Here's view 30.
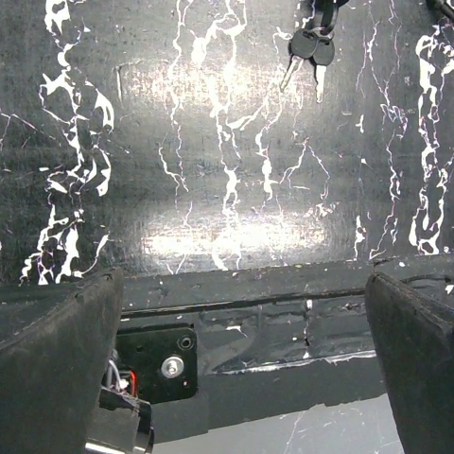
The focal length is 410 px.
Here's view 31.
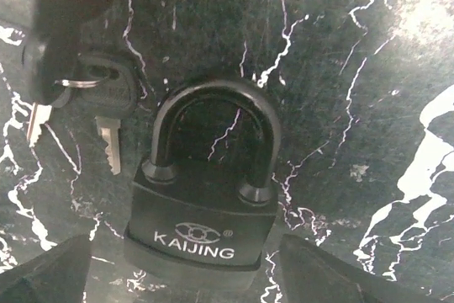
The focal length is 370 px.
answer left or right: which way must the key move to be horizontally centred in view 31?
right
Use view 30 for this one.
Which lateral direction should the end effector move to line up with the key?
right
